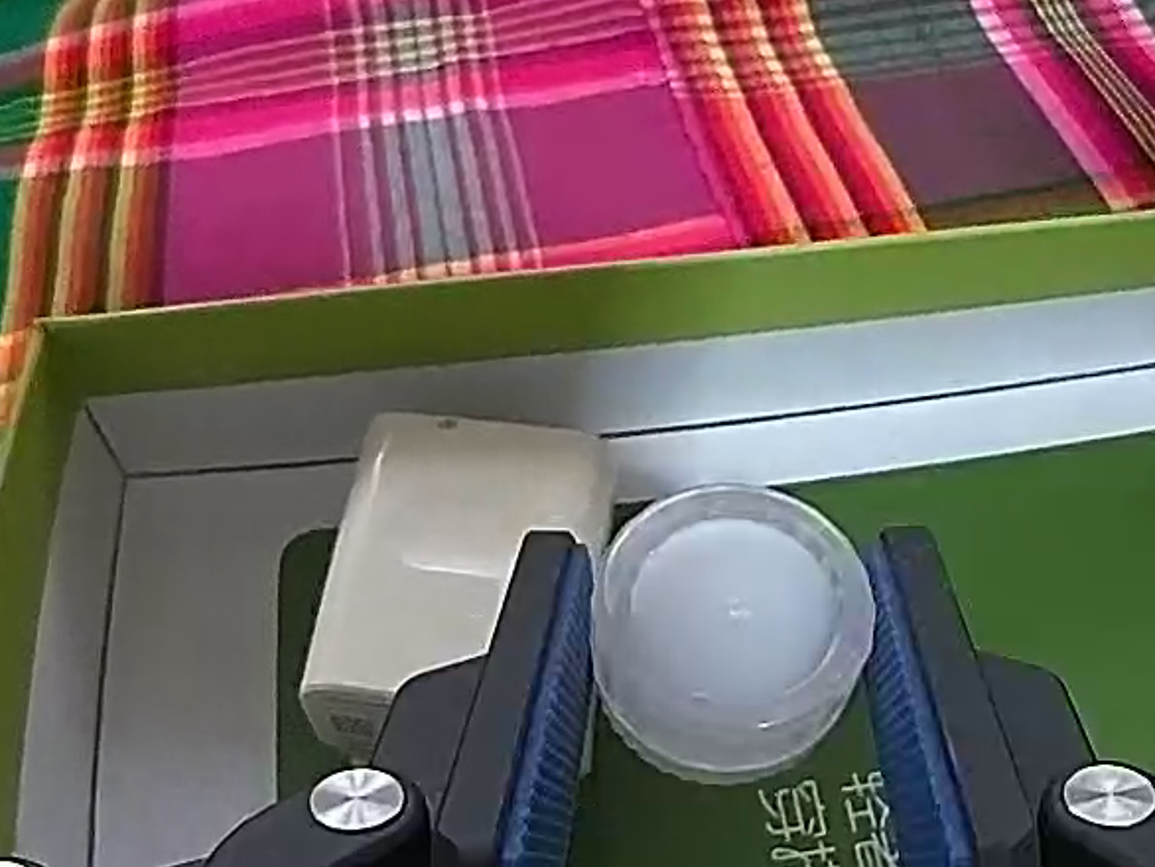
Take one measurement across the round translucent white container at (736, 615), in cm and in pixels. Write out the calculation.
Physical size ≈ 2.9 cm
Edge pixels: (734, 485), (734, 783)
Size in pixels = 783 − 485 = 298 px
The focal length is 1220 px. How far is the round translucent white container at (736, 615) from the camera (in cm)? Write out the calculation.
Distance = focal length × physical size / size in pixels = 1220 × 2.9 / 298 = 11.9 cm
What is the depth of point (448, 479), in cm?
14.2
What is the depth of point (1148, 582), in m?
0.16
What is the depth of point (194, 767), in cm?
13.3
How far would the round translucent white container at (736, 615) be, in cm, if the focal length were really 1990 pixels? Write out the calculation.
Distance = focal length × physical size / size in pixels = 1990 × 2.9 / 298 = 19.4 cm
